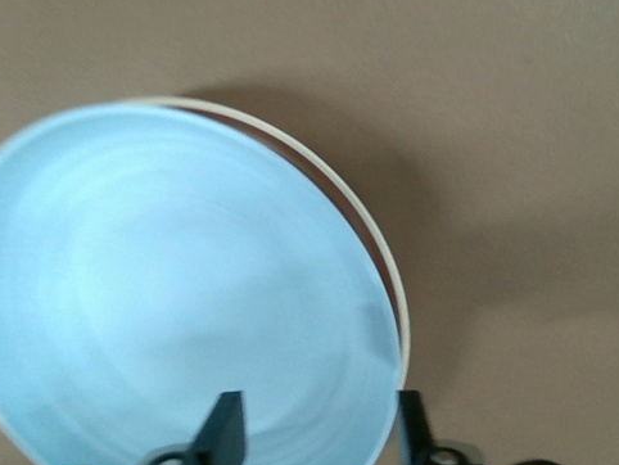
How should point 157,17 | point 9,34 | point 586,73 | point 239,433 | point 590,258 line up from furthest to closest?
1. point 9,34
2. point 157,17
3. point 590,258
4. point 586,73
5. point 239,433

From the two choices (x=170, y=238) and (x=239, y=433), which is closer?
(x=239, y=433)

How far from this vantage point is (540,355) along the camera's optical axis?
221 millimetres

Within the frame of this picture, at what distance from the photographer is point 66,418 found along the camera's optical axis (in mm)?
247

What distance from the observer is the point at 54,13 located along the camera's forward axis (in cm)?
23.6

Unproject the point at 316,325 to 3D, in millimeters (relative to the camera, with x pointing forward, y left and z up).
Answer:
(231, -4, -43)

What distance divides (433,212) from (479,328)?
60mm

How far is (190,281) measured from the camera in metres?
0.24

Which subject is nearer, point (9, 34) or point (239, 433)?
point (239, 433)

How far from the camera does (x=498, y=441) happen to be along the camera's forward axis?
0.24 m

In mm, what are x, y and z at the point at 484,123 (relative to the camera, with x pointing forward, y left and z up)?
(198, -72, 45)

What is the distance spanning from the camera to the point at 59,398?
247mm

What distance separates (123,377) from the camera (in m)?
0.26

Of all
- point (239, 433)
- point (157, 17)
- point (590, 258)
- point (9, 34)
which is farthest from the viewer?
point (9, 34)

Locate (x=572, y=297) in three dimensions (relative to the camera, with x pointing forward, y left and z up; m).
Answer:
(0.209, -0.116, -0.029)

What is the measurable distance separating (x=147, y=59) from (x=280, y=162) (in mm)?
83

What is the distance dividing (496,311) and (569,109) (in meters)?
0.09

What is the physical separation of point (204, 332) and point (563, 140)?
0.18 metres

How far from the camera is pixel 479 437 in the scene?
242 mm

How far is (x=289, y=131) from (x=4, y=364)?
0.17m

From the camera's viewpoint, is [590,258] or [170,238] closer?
[590,258]

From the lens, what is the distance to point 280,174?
20.8 centimetres

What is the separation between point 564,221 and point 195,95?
6.71 inches
